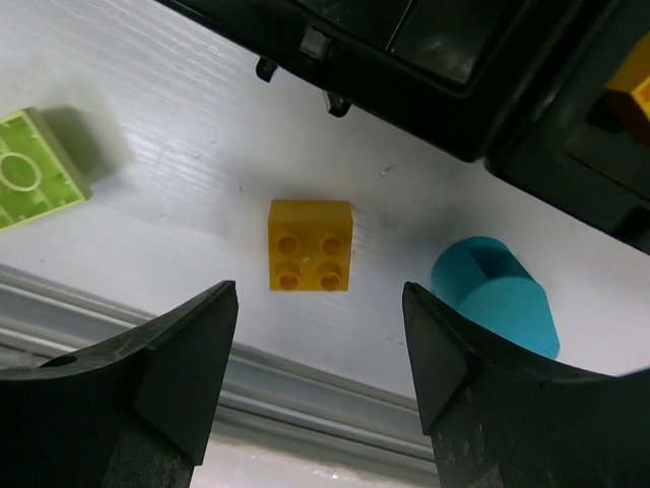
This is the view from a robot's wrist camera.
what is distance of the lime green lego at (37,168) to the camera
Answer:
About 13.1 cm.
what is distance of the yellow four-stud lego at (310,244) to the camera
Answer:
About 15.3 cm.
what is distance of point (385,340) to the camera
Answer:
About 20.4 cm.
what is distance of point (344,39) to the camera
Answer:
About 6.5 cm.
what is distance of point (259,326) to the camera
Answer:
About 19.5 cm.
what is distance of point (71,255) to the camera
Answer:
About 17.0 cm.
